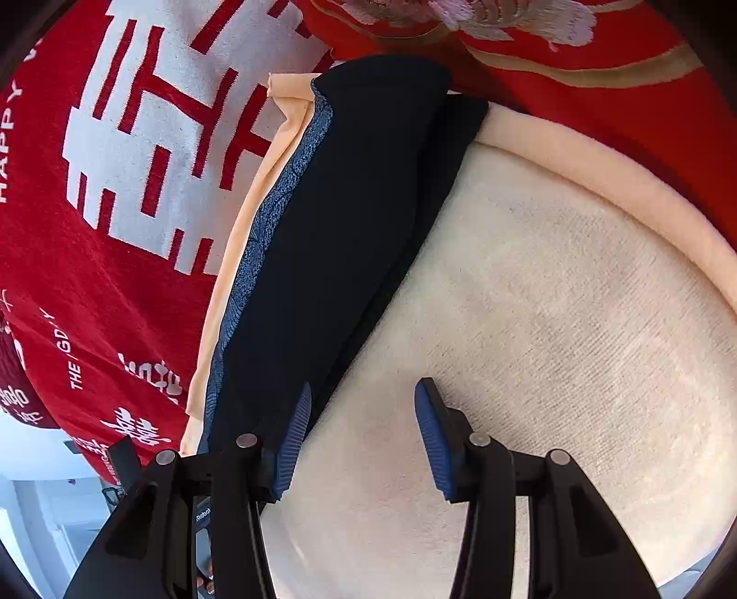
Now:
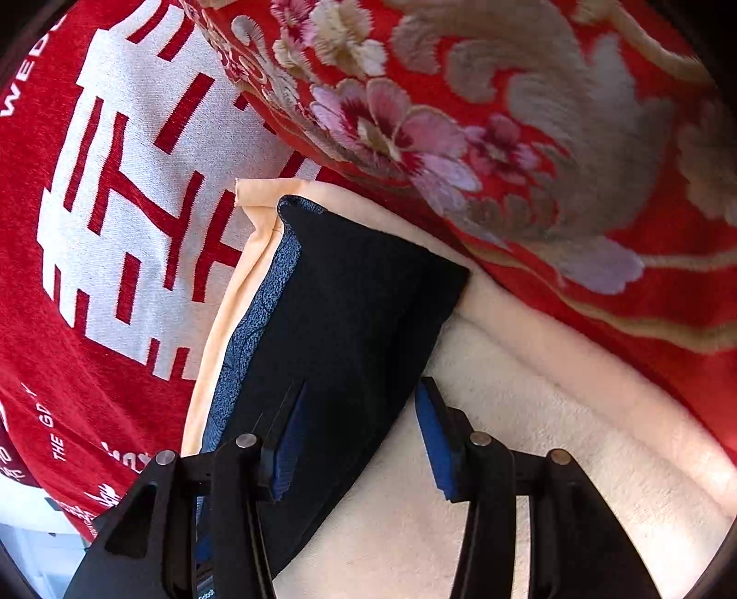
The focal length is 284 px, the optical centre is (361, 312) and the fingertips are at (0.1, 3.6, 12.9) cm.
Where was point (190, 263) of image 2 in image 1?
[220, 151]
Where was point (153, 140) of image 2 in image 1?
[189, 43]
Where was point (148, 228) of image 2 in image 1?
[180, 120]
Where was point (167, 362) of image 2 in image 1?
[189, 255]
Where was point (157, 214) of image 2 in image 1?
[191, 105]
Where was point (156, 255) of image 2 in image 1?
[186, 144]
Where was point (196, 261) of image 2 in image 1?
[226, 149]
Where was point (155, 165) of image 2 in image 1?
[190, 63]
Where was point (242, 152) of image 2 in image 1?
[277, 50]
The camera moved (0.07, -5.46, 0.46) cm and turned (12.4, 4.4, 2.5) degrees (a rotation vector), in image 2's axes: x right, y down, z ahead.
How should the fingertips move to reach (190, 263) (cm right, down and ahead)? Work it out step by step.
Match in image 1: (220, 151)
Lens distortion: too large to triangulate
Estimated depth ≈ 22.7 cm
Right of the camera ≈ -15.9 cm
Down from the camera ≈ -4.5 cm
Offset = (right, down, depth) − fingertips = (-15.9, -4.5, 22.7) − (0.1, 3.6, 12.9) = (-16.0, -8.1, 9.8) cm
Would closing now pinch that exact spot? no
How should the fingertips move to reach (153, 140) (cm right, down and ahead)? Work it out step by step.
Match in image 1: (189, 43)
Lens distortion: too large to triangulate
Estimated depth ≈ 15.1 cm
Right of the camera ≈ -17.0 cm
Down from the camera ≈ -14.1 cm
Offset = (right, down, depth) − fingertips = (-17.0, -14.1, 15.1) − (0.1, 3.6, 12.9) = (-17.1, -17.7, 2.2) cm
Would closing now pinch that exact spot? no
